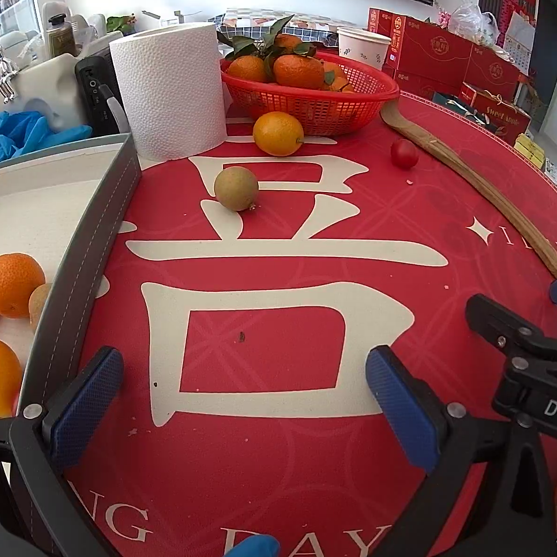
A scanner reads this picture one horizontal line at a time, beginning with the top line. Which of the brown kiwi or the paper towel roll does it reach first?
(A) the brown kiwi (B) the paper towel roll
B
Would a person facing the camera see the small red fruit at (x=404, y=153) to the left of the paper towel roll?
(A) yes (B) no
A
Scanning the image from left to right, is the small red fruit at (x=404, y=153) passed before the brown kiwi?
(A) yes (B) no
B
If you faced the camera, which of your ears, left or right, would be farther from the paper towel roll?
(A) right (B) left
B
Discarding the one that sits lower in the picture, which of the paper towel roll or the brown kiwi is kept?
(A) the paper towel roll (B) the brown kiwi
A
